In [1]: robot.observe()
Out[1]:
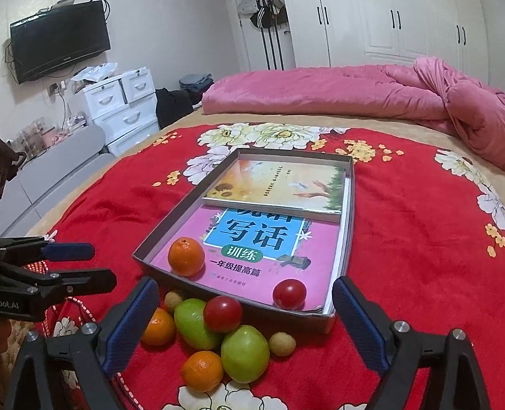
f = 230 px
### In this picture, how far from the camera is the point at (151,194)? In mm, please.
393 mm

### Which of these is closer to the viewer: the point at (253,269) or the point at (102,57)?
The point at (253,269)

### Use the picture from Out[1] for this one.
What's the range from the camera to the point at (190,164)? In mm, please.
468 mm

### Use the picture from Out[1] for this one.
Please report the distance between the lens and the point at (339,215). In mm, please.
280 mm

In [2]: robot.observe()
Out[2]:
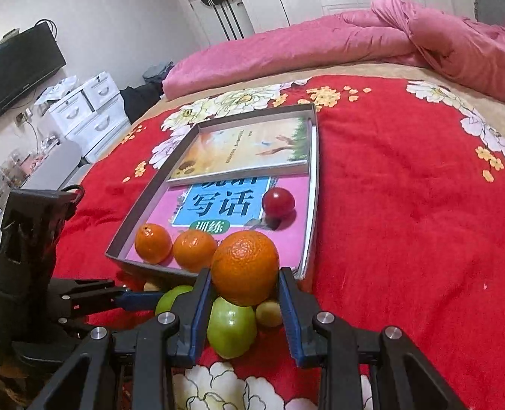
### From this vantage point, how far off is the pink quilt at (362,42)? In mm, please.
502 mm

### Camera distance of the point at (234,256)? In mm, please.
101 mm

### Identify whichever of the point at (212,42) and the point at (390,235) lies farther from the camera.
The point at (212,42)

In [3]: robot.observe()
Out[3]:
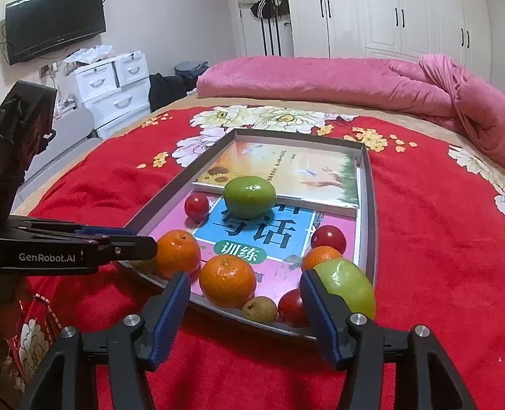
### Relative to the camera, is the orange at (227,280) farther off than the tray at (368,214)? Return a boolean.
False

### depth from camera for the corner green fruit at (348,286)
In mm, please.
110 mm

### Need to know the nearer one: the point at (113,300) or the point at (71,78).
The point at (113,300)

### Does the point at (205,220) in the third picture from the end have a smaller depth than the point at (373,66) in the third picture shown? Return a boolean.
True

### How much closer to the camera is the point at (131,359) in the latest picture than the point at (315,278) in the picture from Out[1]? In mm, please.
173 mm

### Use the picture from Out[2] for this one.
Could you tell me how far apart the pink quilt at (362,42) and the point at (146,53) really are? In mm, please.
2358 mm

